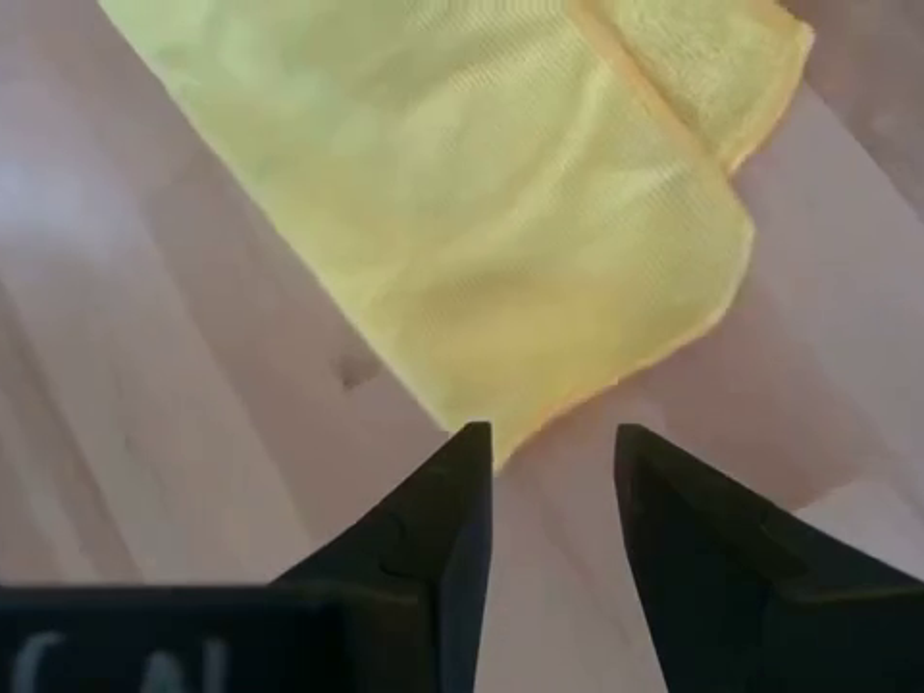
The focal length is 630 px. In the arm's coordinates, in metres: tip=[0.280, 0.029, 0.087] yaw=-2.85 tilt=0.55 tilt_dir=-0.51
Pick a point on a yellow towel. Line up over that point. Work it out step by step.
Yellow towel: at (482, 147)
Going straight down, the gripper lands at: (661, 410)
Gap right in the image ≈ -0.058 m
Gap up in the image ≈ 0.088 m
Image right, in the arm's axes = (cos(yaw), sin(yaw)) = (cos(-2.85), sin(-2.85)) = (-0.958, -0.287)
Image up, in the arm's axes = (-sin(yaw), cos(yaw)) = (0.287, -0.958)
Move = gap right · image right + gap up · image up = -0.058 · (-0.958, -0.287) + 0.088 · (0.287, -0.958) = (0.081, -0.068) m
New position = tip + move = (0.280, 0.029) + (0.081, -0.068) = (0.361, -0.039) m
Distance to move = √(0.081² + (-0.068)²) = 0.106 m
Lined up already (within 0.02 m)? 0.106 ≥ 0.02, so no
